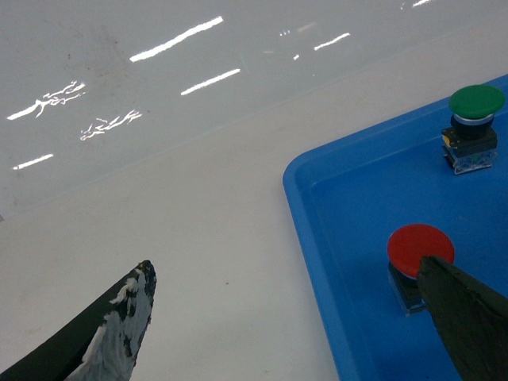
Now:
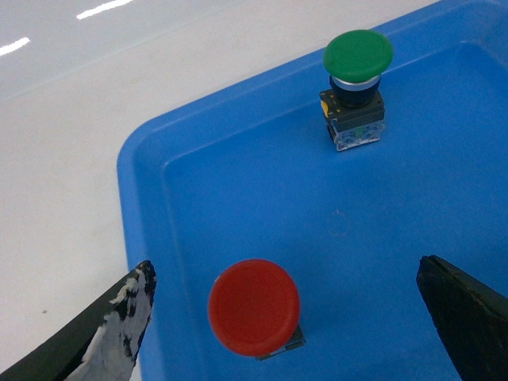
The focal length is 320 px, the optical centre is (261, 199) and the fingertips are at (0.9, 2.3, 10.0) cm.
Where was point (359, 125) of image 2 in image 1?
[475, 152]
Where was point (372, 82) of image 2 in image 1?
[488, 118]
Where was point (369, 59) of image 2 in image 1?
[486, 102]
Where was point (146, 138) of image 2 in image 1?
[302, 165]
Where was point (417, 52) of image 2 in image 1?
out of view
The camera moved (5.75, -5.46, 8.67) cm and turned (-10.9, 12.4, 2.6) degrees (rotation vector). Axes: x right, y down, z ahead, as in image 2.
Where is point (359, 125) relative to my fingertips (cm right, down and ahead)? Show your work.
In image 1: (475, 152)
Lens distortion: small
With the camera's turn undone = (475, 152) rotated by (10.9, -12.4, -2.6) degrees = (390, 88)
Shift in y = 88 − 125 = -37 px
Pixels from centre = 88 − 199 = -111 px
Depth = (focal length × move down − pixels from centre × move ahead) ÷ shift = (320 × (-5.46) − (-111) × 8.67) ÷ (-37) = (-1747.2 − (-962.37)) ÷ (-37) = -784.83 ÷ (-37) = 21.2 cm
Right of the camera = (x − centre x) × depth ÷ focal length = (359 − 261) × 21.2 ÷ 320 = 6.5 cm
Down from the camera = (y − centre y) × depth ÷ focal length = (125 − 199) × 21.2 ÷ 320 = -4.9 cm
Offset = (right, down, depth) − fingertips = (6.5, -4.9, 21.2) − (0.9, 2.3, 10.0) = (5.6, -7.2, 11.2) cm
Would the fingertips close on that exact spot? no
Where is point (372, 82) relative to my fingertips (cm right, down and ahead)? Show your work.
In image 1: (488, 118)
Lens distortion: small, but the parallax is too slight for a reliable depth
Depth ≈ 18.1 cm
Right of the camera = (x − centre x) × depth ÷ focal length = (372 − 261) × 18.1 ÷ 320 = 6.3 cm
Down from the camera = (y − centre y) × depth ÷ focal length = (82 − 199) × 18.1 ÷ 320 = -6.6 cm
Offset = (right, down, depth) − fingertips = (6.3, -6.6, 18.1) − (0.9, 2.3, 10.0) = (5.4, -8.9, 8.1) cm
Would the fingertips close on that exact spot? no
